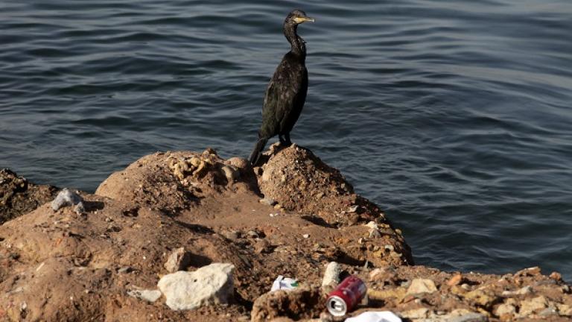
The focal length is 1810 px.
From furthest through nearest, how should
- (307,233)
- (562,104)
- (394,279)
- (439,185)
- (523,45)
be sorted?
1. (523,45)
2. (562,104)
3. (439,185)
4. (307,233)
5. (394,279)

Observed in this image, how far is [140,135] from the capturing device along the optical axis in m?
20.6

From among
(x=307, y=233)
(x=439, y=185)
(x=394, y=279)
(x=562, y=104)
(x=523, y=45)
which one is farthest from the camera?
(x=523, y=45)

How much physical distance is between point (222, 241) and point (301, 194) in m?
2.17

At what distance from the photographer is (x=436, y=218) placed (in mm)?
16766

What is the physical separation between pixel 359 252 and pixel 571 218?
6.45 metres

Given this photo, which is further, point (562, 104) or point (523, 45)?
point (523, 45)

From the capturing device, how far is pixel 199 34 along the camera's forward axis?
2877cm

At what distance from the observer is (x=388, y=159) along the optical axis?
19.5m

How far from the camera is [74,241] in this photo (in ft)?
30.3

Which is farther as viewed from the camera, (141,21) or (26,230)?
(141,21)

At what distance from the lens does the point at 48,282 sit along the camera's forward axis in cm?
846

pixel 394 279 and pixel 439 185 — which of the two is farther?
pixel 439 185

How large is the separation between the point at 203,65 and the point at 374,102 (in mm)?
3505

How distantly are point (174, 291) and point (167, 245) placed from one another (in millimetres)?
1003

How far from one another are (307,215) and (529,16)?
791 inches

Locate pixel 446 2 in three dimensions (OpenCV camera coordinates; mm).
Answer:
(2893, -2853, 32562)

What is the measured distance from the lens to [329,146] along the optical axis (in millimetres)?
20266

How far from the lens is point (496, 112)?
2241 cm

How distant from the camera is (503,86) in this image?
24.3 meters

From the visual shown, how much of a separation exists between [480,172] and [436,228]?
2663 mm

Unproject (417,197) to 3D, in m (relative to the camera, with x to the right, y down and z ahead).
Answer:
(1.28, 0.35, 17.64)

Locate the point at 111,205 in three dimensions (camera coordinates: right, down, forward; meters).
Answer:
(-0.99, 0.25, 10.26)
